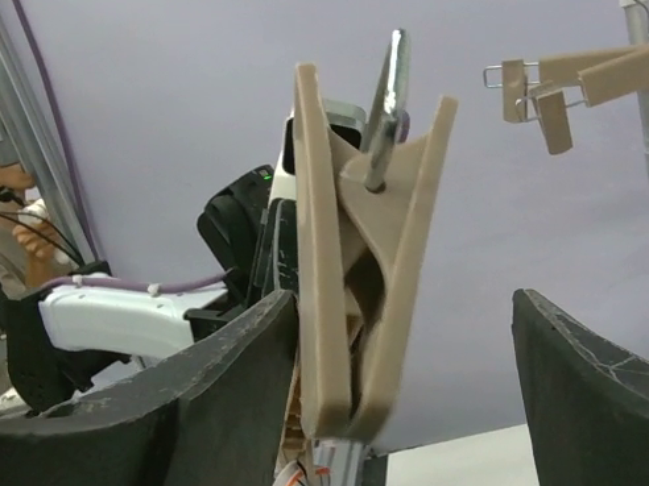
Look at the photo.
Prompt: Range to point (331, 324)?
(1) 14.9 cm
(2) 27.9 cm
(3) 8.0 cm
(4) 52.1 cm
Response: (3)

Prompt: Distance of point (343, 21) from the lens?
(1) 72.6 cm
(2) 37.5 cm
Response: (1)

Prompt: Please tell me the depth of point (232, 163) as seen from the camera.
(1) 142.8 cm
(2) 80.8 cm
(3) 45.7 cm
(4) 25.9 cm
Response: (2)

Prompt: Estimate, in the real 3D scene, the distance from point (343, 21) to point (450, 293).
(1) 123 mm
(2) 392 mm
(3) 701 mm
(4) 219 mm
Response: (2)

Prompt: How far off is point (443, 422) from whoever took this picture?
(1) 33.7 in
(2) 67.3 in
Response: (1)

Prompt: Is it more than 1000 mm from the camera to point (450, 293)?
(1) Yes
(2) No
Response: (2)

